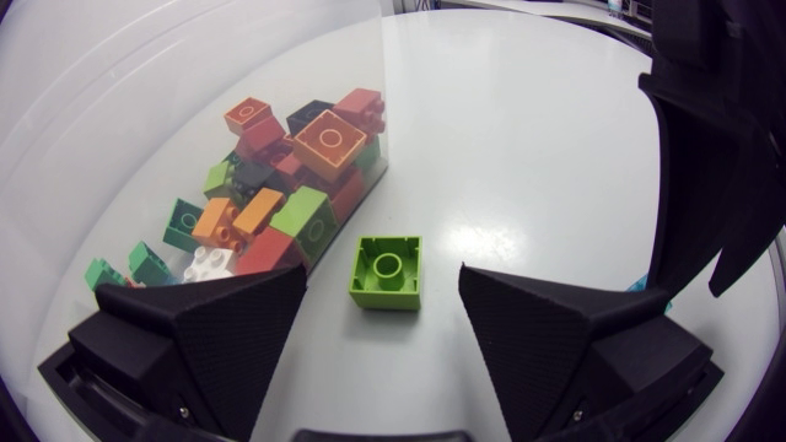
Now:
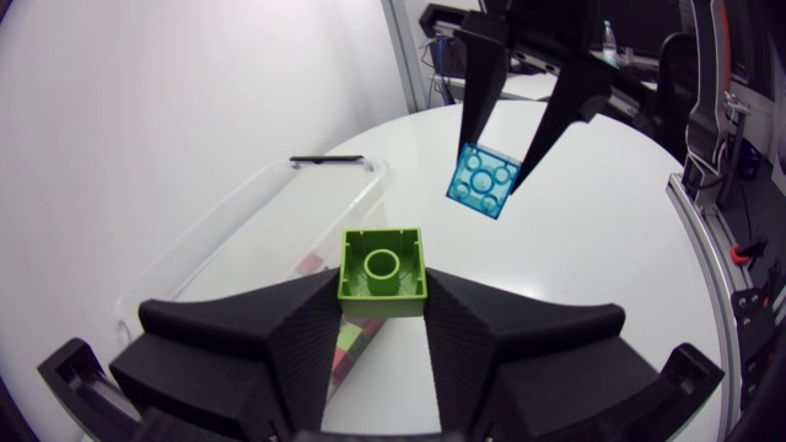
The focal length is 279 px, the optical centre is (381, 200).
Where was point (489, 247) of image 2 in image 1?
[518, 110]
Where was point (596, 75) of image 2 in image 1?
moved
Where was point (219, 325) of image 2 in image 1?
on the gripper
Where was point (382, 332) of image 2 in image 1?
[361, 214]
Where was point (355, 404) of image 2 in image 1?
[308, 355]
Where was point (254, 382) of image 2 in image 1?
on the gripper
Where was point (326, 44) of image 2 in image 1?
out of view
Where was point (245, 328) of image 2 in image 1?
on the gripper
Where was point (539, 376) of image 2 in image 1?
on the gripper
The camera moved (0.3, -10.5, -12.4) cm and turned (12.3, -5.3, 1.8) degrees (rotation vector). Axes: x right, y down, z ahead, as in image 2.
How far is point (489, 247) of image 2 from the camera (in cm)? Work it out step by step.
Same point in image 1: (518, 110)
Lens distortion: too large to triangulate
Estimated depth: about 36.1 cm
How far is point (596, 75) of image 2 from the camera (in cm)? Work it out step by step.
Same point in image 1: it moved, so can't triangulate
Estimated depth: about 10.5 cm
